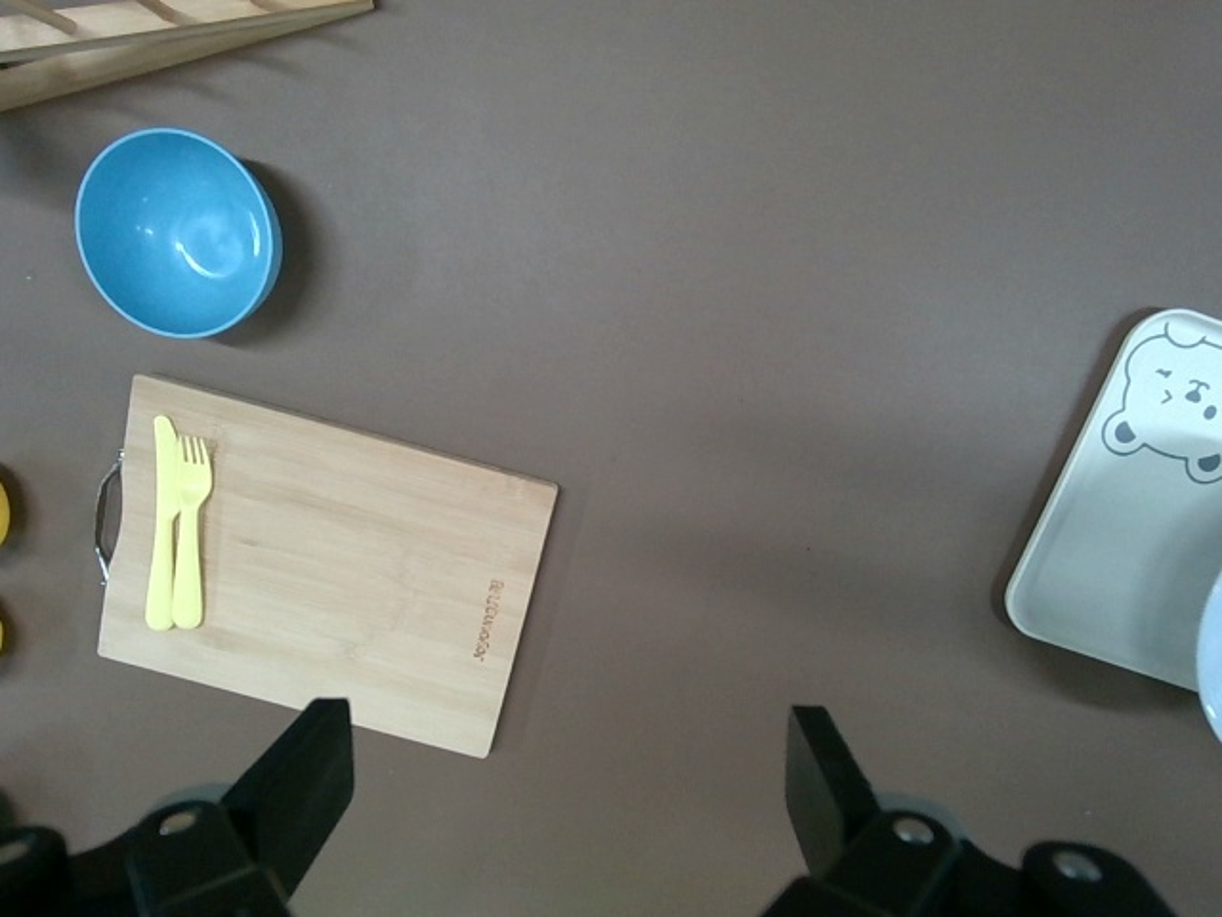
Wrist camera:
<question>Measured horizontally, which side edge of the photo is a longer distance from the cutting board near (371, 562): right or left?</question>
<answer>right</answer>
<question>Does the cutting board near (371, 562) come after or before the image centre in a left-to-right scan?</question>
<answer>before</answer>
